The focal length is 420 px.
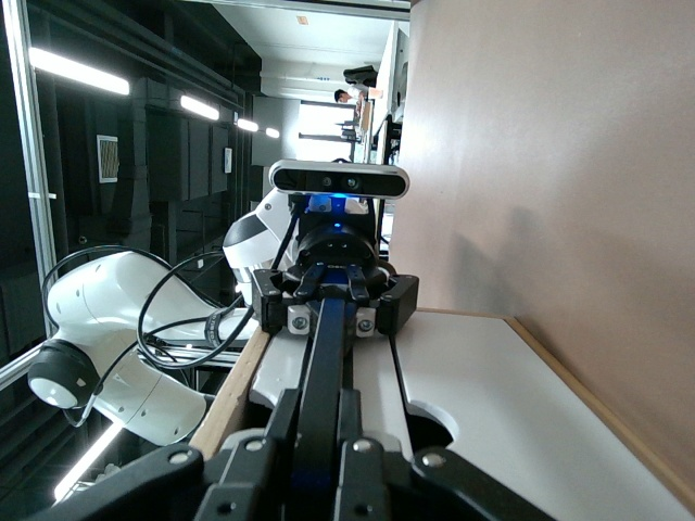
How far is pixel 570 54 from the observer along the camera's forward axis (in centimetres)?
29.9

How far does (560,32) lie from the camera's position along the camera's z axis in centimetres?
31.7

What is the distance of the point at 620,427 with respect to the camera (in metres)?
0.210

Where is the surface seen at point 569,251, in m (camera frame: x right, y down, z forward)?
(0.147, -0.007, 0.281)

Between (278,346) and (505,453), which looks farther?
(278,346)

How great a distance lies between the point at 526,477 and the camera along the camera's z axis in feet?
0.555

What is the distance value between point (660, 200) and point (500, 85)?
0.944 feet

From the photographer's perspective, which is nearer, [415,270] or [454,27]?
[454,27]

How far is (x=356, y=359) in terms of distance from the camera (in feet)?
0.826

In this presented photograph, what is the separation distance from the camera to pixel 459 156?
58.1 centimetres

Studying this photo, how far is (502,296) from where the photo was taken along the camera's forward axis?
1.286 ft

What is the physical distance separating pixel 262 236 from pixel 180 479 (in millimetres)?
333

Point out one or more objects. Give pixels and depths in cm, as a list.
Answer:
- handle (326,348): 18.7 cm

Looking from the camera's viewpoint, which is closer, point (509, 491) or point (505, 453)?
point (509, 491)

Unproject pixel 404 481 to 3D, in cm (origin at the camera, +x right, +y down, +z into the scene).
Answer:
(1.4, 5.8, 11.0)

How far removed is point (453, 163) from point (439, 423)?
18.98 inches

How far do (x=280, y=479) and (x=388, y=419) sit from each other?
85mm

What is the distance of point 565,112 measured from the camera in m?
0.301
